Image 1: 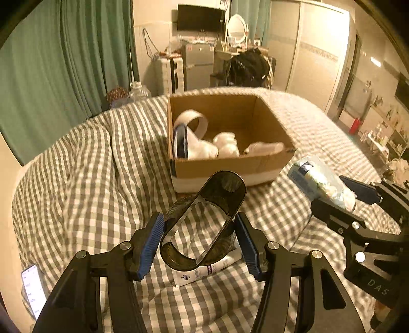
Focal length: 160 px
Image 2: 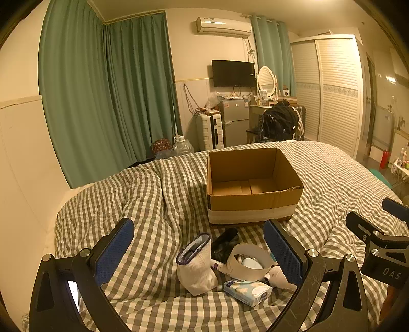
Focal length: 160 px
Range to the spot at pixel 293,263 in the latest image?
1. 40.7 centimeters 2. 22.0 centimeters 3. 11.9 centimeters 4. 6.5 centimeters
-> 4
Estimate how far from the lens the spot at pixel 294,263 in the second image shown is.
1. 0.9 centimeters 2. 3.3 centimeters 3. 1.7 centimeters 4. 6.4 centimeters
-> 4
